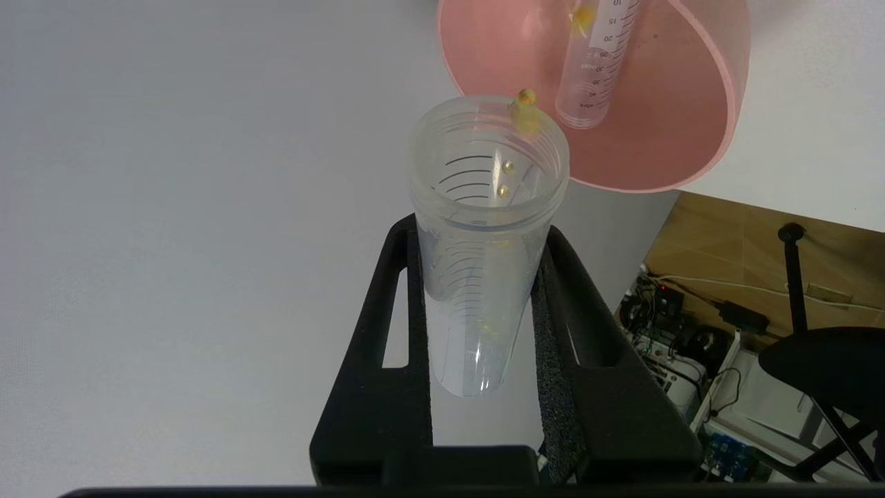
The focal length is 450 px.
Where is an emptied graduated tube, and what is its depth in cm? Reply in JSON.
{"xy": [582, 106], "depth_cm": 25.4}
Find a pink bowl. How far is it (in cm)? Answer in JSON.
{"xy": [659, 140], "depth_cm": 24.3}
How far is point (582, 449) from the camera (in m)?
0.07
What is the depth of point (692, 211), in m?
1.75
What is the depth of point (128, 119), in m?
0.21
